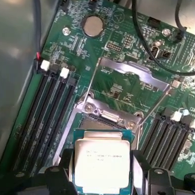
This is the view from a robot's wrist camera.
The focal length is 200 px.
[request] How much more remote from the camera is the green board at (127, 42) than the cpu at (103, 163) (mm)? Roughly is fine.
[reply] 68 mm
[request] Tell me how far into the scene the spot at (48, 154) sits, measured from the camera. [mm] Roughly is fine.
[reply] 216 mm
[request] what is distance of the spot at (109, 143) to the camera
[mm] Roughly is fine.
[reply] 142 mm
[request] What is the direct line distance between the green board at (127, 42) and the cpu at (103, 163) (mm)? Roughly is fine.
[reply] 127 mm
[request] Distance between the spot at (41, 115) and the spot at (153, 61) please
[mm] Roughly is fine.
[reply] 129 mm
